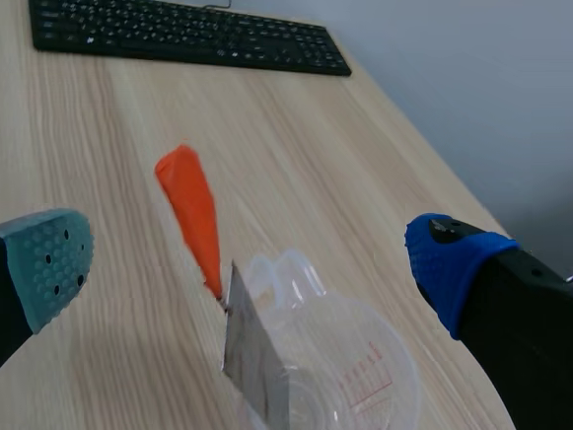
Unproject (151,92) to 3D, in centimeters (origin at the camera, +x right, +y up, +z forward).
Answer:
(-14.5, 13.2, 41.2)

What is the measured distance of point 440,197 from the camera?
47.2 cm

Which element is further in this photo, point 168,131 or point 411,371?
point 168,131

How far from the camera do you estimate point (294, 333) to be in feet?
0.954

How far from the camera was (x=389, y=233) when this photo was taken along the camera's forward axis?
400 millimetres

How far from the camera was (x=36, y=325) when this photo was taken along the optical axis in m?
0.091

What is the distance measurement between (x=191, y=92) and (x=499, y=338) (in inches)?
16.56

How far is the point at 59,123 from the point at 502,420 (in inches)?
17.74

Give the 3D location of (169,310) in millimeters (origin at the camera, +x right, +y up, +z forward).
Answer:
(-82, -67, 270)

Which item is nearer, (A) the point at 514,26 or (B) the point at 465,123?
(A) the point at 514,26

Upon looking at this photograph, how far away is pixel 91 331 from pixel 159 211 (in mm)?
110

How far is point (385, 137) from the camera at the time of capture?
517 mm

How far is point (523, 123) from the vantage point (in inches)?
27.54

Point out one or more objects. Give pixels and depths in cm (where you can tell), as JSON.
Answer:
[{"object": "flat grey metal blade", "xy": [257, 366]}, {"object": "clear plastic measuring cup", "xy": [358, 377]}, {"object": "black keyboard", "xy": [180, 31], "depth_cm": 47.9}]

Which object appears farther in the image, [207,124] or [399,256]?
[207,124]

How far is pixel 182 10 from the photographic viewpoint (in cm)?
50.9

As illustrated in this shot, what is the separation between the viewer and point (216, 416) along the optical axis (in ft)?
0.778

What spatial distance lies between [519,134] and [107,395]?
772 millimetres
